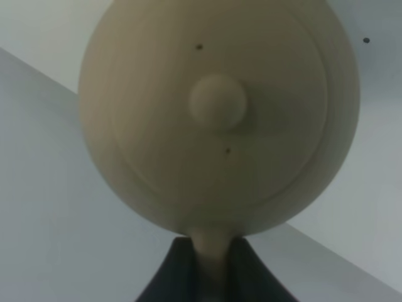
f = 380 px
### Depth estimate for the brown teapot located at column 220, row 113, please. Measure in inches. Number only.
3.6

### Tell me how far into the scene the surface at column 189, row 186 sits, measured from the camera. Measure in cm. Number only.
9.5

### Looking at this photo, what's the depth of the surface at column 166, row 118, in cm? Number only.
9.2

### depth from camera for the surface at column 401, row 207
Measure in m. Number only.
0.267

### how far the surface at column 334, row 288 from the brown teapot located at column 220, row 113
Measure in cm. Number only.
31.8

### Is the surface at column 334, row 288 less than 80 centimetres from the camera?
Yes

